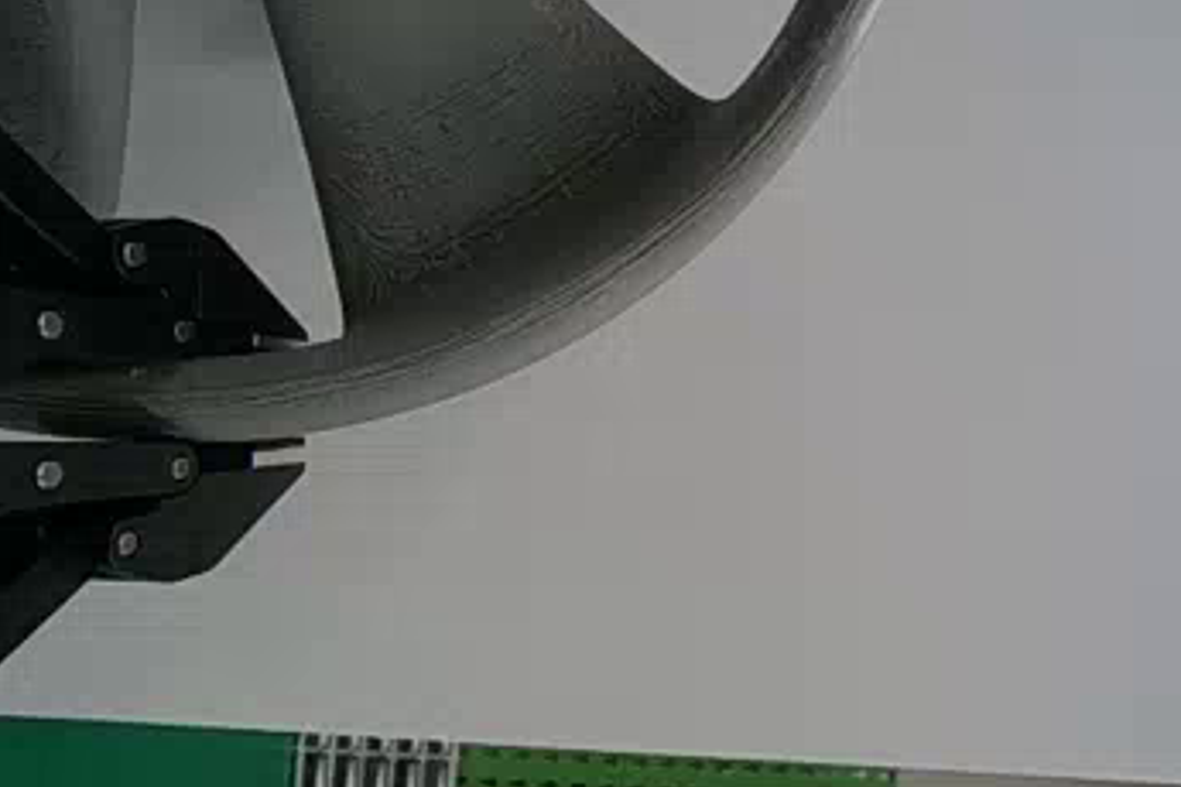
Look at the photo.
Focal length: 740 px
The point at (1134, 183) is zero centimetres above the table.
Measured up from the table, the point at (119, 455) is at eighteen centimetres.
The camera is twenty-nine centimetres above the table.
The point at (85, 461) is nineteen centimetres above the table.
